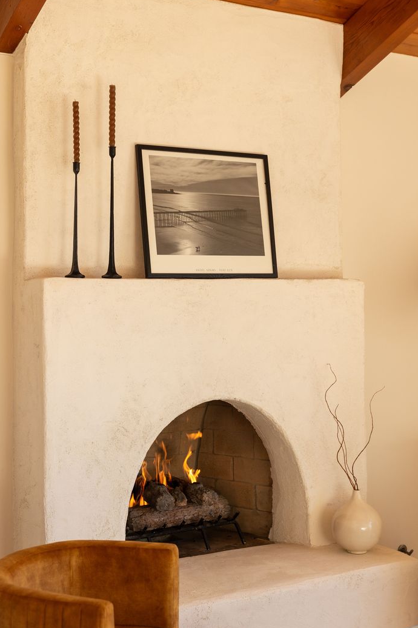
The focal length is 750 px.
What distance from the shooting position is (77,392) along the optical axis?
9.98 ft

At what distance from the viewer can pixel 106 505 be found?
3102 millimetres

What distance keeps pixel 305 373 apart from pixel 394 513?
1.20 metres

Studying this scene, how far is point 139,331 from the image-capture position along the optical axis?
3173 millimetres

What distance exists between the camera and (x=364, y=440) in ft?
12.7

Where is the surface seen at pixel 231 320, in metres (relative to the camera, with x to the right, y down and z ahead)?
(0.10, 0.03, 3.39)

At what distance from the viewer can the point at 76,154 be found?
3109mm

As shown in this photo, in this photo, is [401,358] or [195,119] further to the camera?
[401,358]

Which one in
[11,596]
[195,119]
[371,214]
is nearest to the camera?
[11,596]

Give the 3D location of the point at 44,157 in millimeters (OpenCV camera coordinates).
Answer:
(-689, -653, 3170)

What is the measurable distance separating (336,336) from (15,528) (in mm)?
1709

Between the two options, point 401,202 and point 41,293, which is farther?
point 401,202

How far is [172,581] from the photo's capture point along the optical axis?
2.38m

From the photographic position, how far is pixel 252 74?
3621 millimetres

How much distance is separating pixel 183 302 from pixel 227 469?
1.13 metres

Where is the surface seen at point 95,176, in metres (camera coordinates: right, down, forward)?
(-0.49, -0.60, 3.27)

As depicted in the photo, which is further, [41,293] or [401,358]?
[401,358]

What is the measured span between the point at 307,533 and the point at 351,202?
1779 mm

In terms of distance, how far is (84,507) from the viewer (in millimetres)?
3055

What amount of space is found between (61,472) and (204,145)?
5.27 ft

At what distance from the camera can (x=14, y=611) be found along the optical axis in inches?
78.5

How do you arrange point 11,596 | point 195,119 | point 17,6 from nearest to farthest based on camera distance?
point 11,596
point 17,6
point 195,119

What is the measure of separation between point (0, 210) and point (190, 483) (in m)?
1.61
